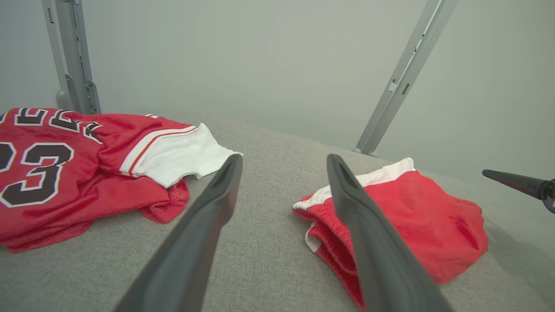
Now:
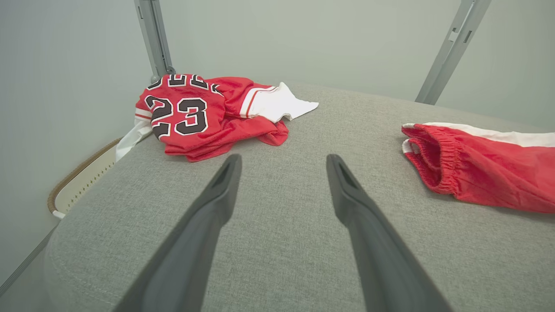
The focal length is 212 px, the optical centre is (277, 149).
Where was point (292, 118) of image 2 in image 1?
[201, 175]
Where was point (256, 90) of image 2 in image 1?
[158, 134]
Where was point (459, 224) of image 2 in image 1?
out of view
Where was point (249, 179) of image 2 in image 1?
[96, 291]
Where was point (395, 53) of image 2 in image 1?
[339, 97]
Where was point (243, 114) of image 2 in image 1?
[124, 171]
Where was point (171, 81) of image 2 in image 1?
[21, 118]
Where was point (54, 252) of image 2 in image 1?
out of view
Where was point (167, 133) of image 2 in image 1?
out of view
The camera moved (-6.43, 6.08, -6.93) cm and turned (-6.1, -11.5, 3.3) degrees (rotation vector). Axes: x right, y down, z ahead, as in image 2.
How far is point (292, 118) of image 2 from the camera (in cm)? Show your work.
Match in image 1: (201, 175)
Lens distortion: small
With the camera's turn undone = (201, 175) rotated by (6.1, 11.5, -3.3) degrees = (248, 154)
Parallax in x = 248 - 292 = -44 px
Pixels from centre = 248 - 277 = -29 px
Depth = (focal length × move right - pixels from centre × move ahead) / parallax = (212 × (-6.43) - (-29) × (-6.93)) / (-44) = (-1363.16 - 200.97) / (-44) = -1564.13 / (-44) = 35.5 cm
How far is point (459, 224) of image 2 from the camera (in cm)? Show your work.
Match in image 1: out of view, so can't triangulate
Depth by eye ≈ 22.5 cm
